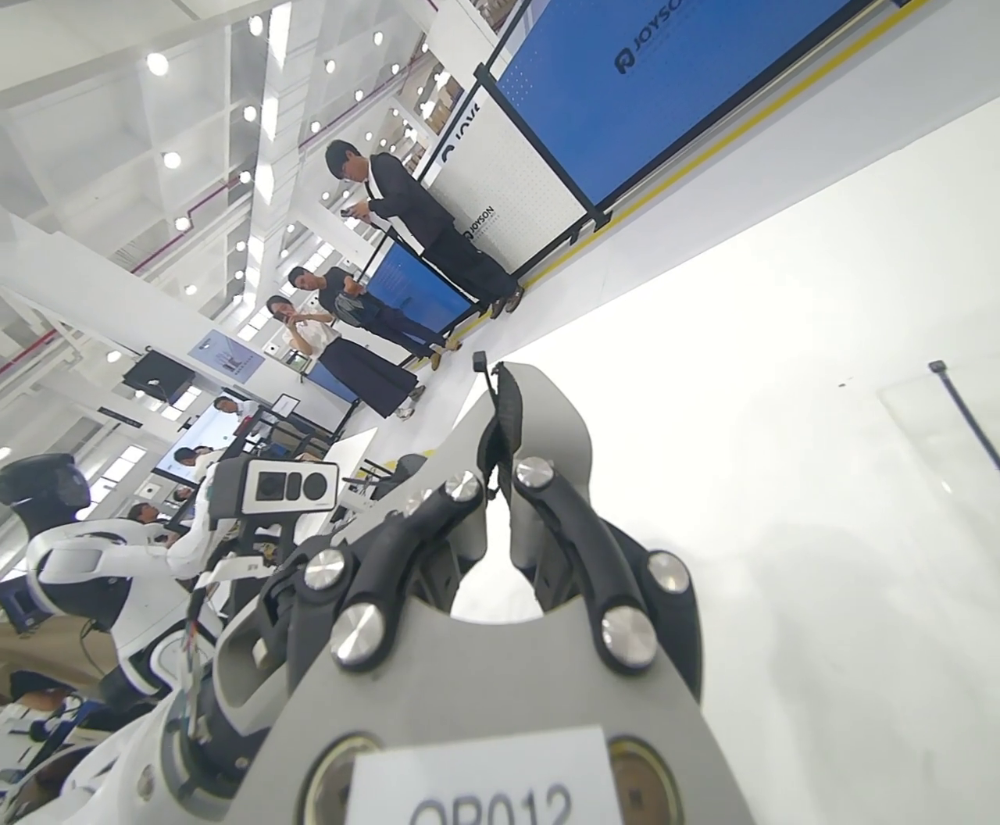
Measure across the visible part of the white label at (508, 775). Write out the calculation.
Physical size ~ 3.4 cm
Edges: (352, 775), (611, 775)
Size in pixels = 611 - 352 = 259 px
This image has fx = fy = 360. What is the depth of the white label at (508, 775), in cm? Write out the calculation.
Distance from the camera = focal length * physical size / size in pixels = 360 * 3.4 / 259 = 4.7 cm
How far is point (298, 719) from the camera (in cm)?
5.2
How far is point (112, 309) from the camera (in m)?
3.743
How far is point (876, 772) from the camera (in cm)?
14.0
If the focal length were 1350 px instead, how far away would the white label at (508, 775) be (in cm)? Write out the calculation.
Distance from the camera = focal length * physical size / size in pixels = 1350 * 3.4 / 259 = 17.7 cm
